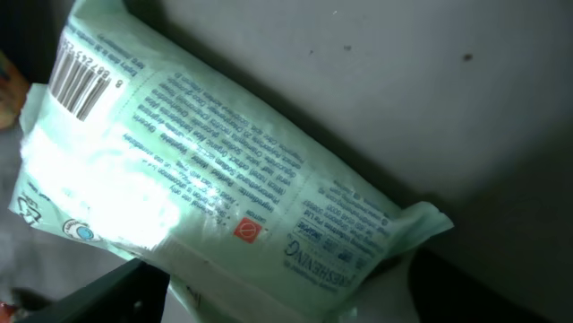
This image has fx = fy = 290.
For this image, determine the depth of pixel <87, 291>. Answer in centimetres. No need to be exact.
around 7 centimetres
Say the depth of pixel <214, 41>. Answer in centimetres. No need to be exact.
around 9 centimetres
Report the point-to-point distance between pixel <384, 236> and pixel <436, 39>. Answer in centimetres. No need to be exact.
around 6 centimetres
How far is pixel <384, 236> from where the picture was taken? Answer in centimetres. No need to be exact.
around 8 centimetres
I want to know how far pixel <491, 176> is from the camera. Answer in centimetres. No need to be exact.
around 8 centimetres
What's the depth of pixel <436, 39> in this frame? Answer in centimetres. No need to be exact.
around 8 centimetres
